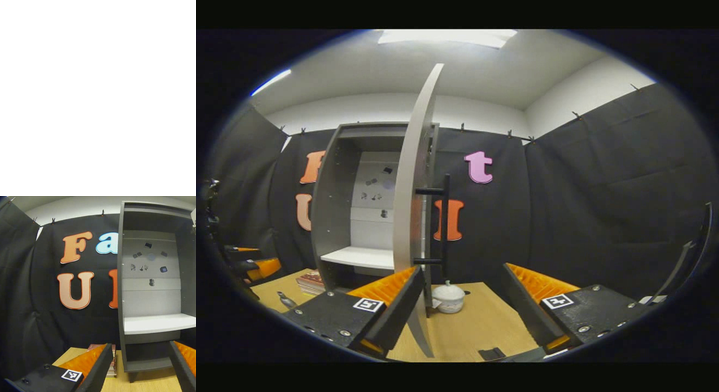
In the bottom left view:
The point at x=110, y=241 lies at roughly 890 millimetres from the camera.
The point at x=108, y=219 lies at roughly 914 millimetres from the camera.
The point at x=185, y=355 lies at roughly 85 millimetres from the camera.
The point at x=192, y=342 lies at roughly 398 millimetres from the camera.
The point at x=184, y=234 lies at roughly 464 millimetres from the camera.
